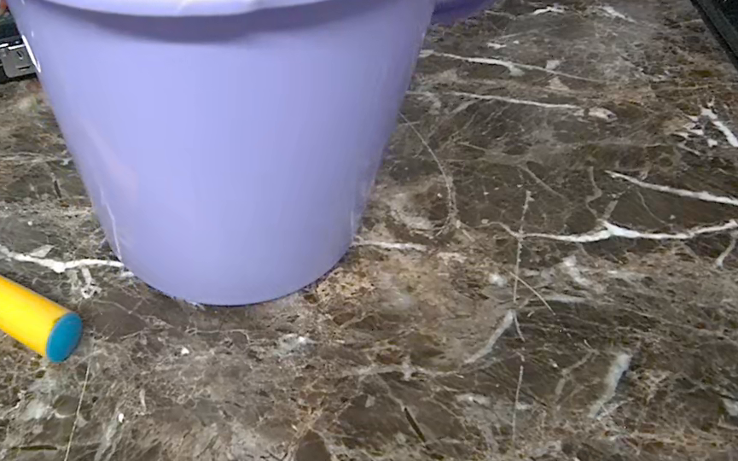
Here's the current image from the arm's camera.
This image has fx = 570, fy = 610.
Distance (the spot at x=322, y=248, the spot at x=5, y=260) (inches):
7.2
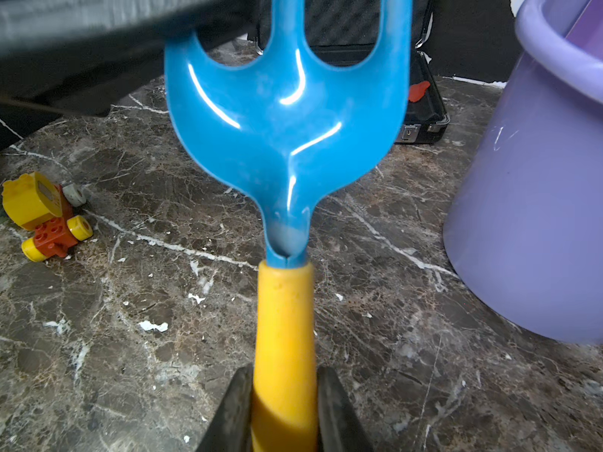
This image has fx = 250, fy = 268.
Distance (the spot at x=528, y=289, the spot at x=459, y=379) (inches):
3.2
